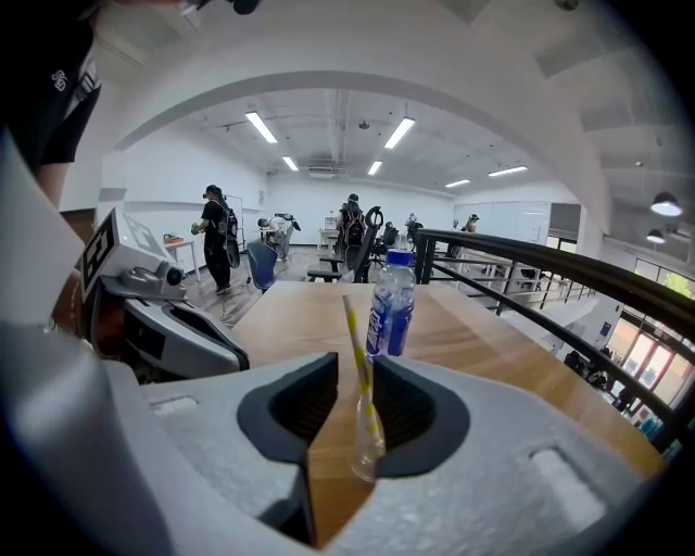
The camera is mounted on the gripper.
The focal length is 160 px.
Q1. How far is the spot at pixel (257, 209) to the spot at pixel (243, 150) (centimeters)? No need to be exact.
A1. About 200 centimeters

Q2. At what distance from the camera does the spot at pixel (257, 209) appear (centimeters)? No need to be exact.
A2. About 509 centimeters

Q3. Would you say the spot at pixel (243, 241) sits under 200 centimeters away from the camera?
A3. Nope

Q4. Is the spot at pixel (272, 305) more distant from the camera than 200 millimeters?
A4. Yep

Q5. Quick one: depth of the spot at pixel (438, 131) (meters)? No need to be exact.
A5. About 2.57 meters

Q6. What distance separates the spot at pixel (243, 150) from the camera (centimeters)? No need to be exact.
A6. About 352 centimeters

